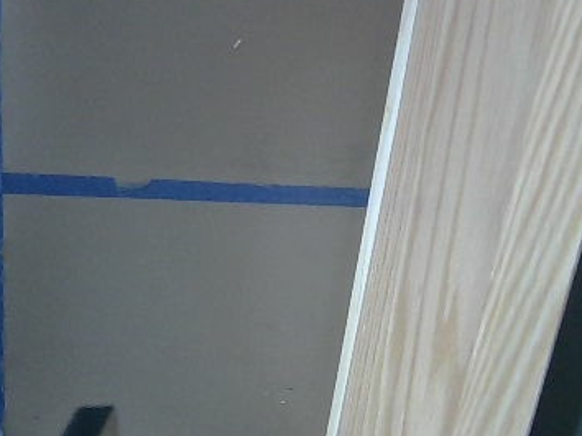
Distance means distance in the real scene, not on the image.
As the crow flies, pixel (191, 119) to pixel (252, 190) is 4.5 cm.
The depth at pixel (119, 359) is 38.2 cm.
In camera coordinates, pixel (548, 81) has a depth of 24.4 cm.
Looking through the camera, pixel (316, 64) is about 35.8 cm away.
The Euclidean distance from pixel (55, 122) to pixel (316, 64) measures 12.1 cm.
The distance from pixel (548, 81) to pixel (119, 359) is 24.4 cm.
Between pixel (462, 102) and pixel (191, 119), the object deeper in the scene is pixel (191, 119).
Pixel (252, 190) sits 36.9 cm from the camera.
